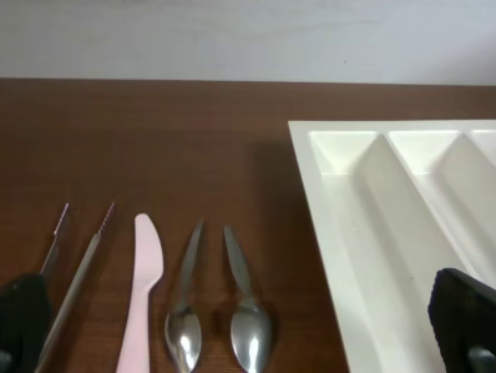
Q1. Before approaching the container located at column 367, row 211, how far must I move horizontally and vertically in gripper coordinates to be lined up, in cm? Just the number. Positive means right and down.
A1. [11.4, 14.3]

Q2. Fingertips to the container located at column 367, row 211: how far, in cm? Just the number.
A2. 30.1

